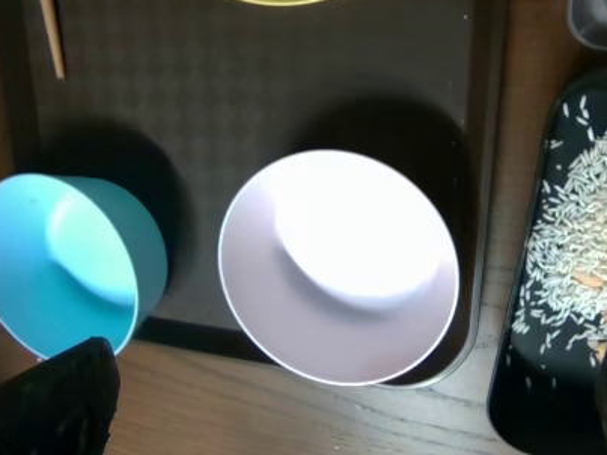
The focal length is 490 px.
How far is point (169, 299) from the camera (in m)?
0.32
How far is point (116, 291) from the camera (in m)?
0.33
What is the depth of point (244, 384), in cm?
32.7
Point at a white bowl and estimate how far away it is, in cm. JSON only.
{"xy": [341, 265], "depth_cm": 27.8}
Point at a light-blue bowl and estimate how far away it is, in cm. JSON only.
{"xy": [70, 253], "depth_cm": 33.5}
